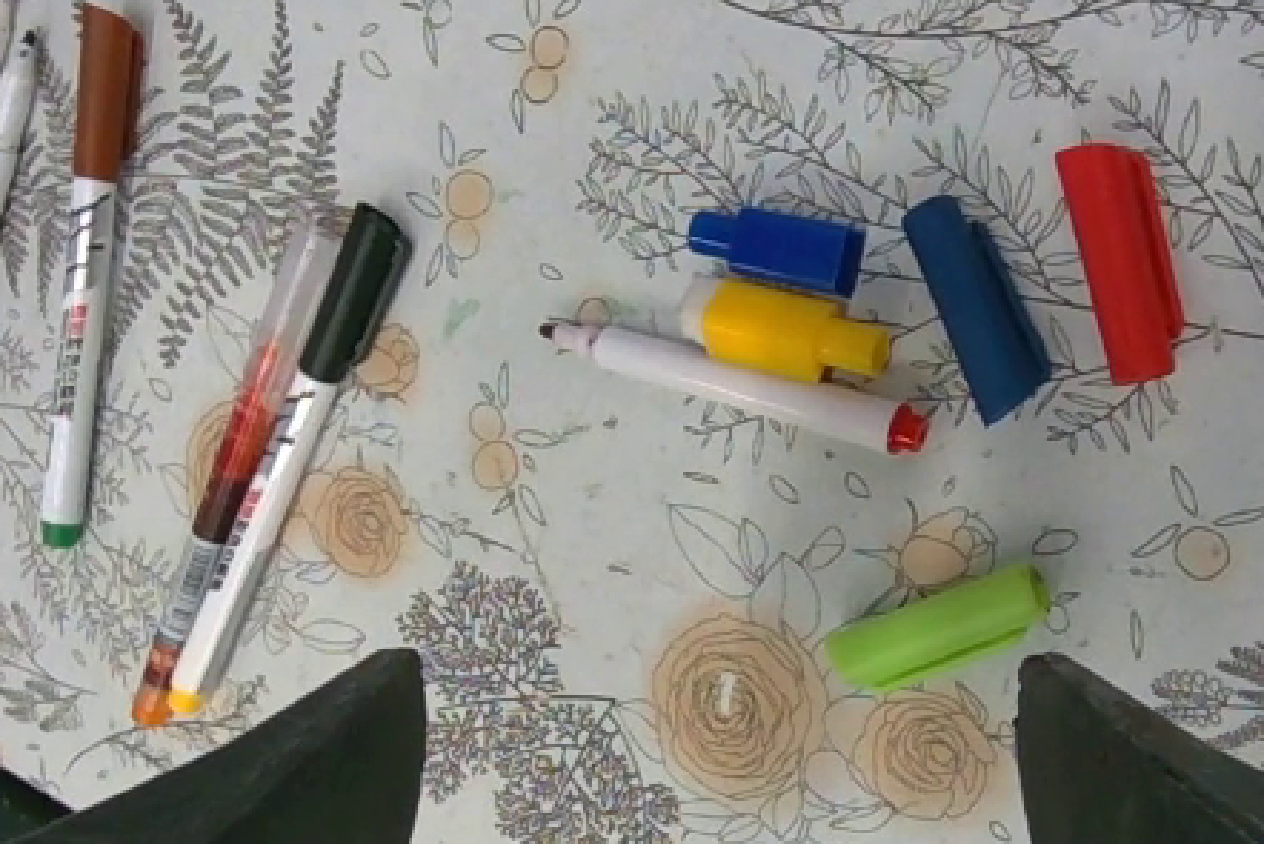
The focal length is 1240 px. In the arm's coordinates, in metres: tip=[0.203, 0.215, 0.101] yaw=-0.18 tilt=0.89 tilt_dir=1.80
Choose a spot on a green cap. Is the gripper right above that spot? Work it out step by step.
Green cap: pixel (936, 627)
Where the gripper would land: (940, 589)
Gap right in the picture ≈ -0.001 m
Gap up in the picture ≈ -0.006 m
Picture right, in the arm's axes = (cos(yaw), sin(yaw)) = (cos(-0.18), sin(-0.18)) = (0.984, -0.179)
Picture up, in the arm's axes = (-sin(yaw), cos(yaw)) = (0.179, 0.984)
Move = gap right × picture right + gap up × picture up = -0.001 × (0.984, -0.179) + (-0.006) × (0.179, 0.984) = (-0.002, -0.006) m
New position = tip + move = (0.203, 0.215) + (-0.002, -0.006) = (0.201, 0.209) m
Distance to move = √((-0.002)² + (-0.006)²) = 0.006 m
Lined up (within 0.02 m)? 0.006 < 0.02, so yes
